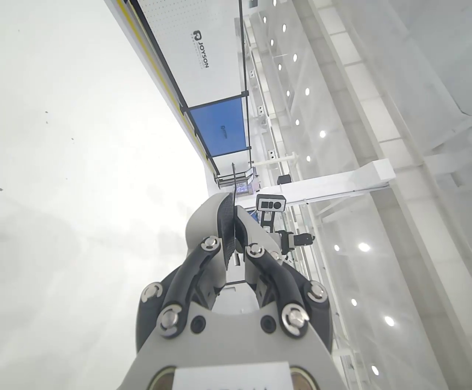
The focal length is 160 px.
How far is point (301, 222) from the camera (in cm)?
550.8
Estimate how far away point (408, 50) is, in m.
2.51
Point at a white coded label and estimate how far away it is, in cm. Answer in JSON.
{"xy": [261, 375], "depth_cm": 4.4}
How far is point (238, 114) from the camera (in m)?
2.76
